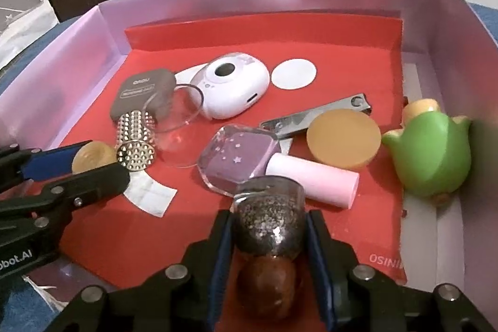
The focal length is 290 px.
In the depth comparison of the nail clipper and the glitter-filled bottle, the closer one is the glitter-filled bottle.
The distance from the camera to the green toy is 11 cm.
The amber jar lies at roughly 10 cm from the camera.
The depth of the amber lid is 14 cm.
